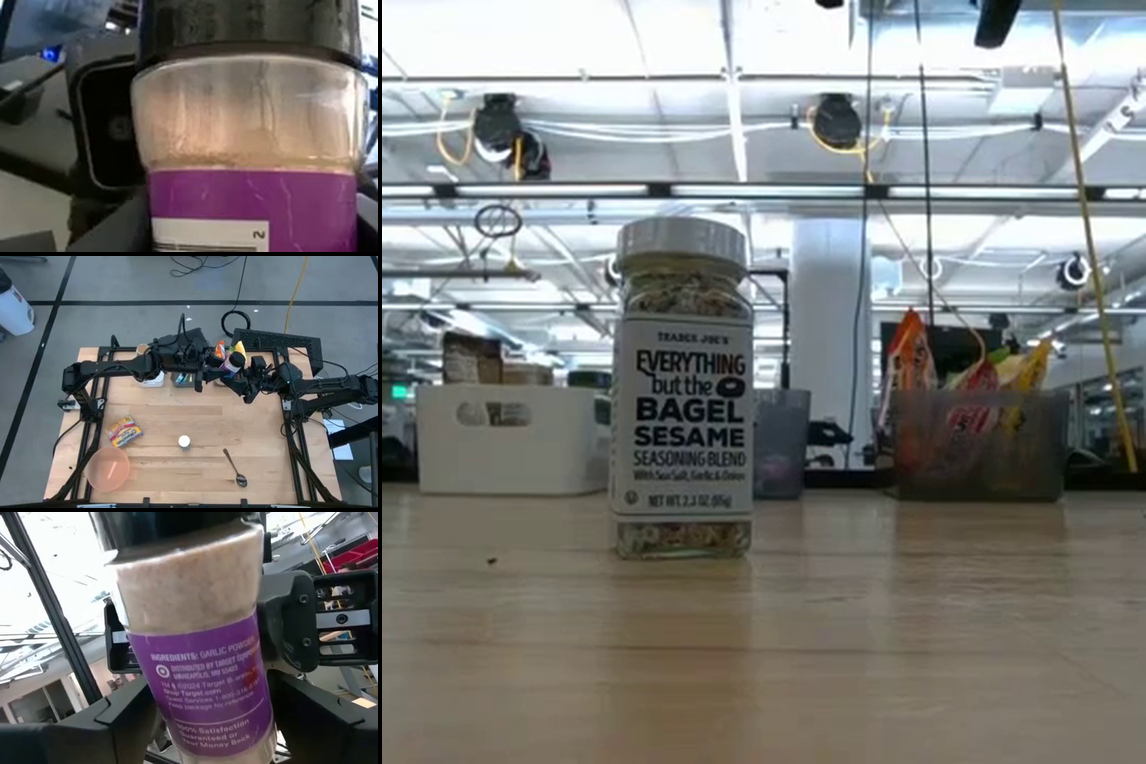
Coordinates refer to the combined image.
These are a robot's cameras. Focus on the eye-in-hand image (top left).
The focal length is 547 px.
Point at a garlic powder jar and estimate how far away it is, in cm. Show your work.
Location: (249, 180)
Edges: (145, 169), (360, 169)
Size in the image = 360 - 145 = 215 px
Real size ≈ 3.7 cm
Distance = focal length × real size / size in the image = 547 × 3.7 / 215 = 9.4 cm
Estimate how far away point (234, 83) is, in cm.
8.8
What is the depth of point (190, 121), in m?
0.09
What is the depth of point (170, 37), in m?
0.09
